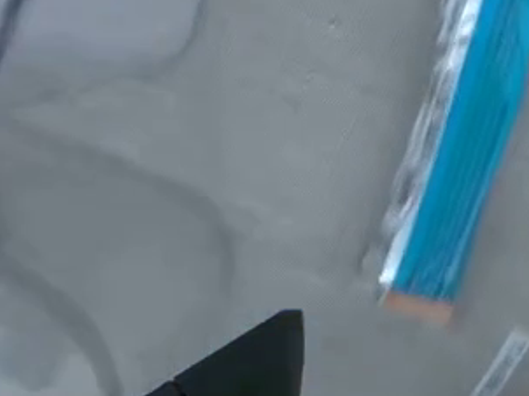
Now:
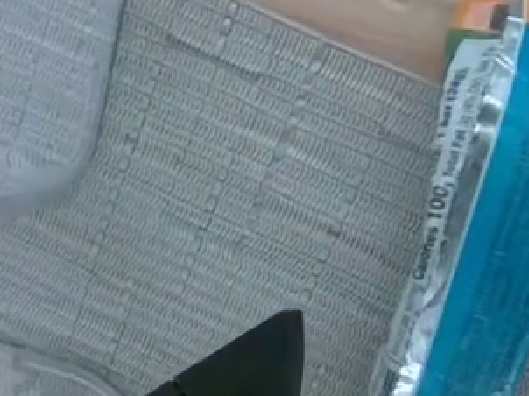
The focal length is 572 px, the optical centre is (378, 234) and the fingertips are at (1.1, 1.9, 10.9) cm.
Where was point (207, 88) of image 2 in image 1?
out of view
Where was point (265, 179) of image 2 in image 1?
[319, 51]
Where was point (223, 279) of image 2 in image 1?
[288, 125]
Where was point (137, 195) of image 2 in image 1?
[229, 63]
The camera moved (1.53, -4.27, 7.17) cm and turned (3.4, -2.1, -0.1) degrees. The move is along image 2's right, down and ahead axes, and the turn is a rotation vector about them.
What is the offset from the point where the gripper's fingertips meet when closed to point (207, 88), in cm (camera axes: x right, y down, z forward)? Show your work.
Match in image 1: out of view, so can't triangulate
Depth by eye ≈ 14.5 cm
Right of the camera = (x − centre x) × depth / focal length = (207 − 378) × 14.5 / 572 = -4.3 cm
Down from the camera = (y − centre y) × depth / focal length = (88 − 234) × 14.5 / 572 = -3.7 cm
From the fingertips = (right, down, depth) − fingertips = (-4.3, -3.7, 14.5) − (1.1, 1.9, 10.9) = (-5.4, -5.6, 3.6) cm
If I closed now, would that point be between the fingertips? no
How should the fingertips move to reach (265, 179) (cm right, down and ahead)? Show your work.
Match in image 1: (319, 51)
Lens distortion: small
Without the rotation = (319, 51) rotated by (-3.4, 2.1, 0.1) degrees = (341, 88)
Shift in y = 88 − 179 = -91 px
Pixels from centre = 88 − 234 = -146 px
Depth = (focal length × move down − pixels from centre × move ahead) / shift = (572 × (-4.27) − (-146) × 7.17) / (-91) = (-2442.44 − (-1046.82)) / (-91) = -1395.62 / (-91) = 15.3 cm
Right of the camera = (x − centre x) × depth / focal length = (265 − 378) × 15.3 / 572 = -3.0 cm
Down from the camera = (y − centre y) × depth / focal length = (179 − 234) × 15.3 / 572 = -1.5 cm
From the fingertips = (right, down, depth) − fingertips = (-3.0, -1.5, 15.3) − (1.1, 1.9, 10.9) = (-4.1, -3.4, 4.4) cm
If I closed now, would that point be between the fingertips? no
